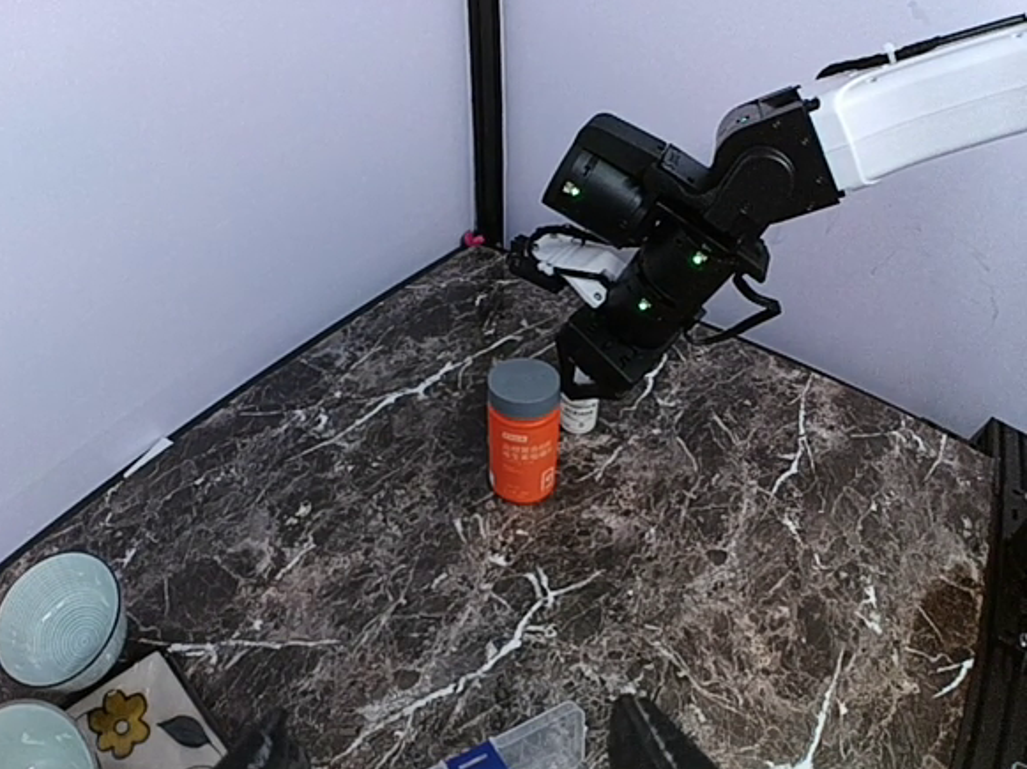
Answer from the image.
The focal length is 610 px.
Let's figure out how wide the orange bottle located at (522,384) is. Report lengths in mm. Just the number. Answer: 50
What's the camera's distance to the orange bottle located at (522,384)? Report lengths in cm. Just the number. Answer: 42.1
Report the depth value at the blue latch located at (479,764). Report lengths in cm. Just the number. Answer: 25.9
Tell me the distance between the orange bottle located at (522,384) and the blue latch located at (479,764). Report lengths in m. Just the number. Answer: 0.252
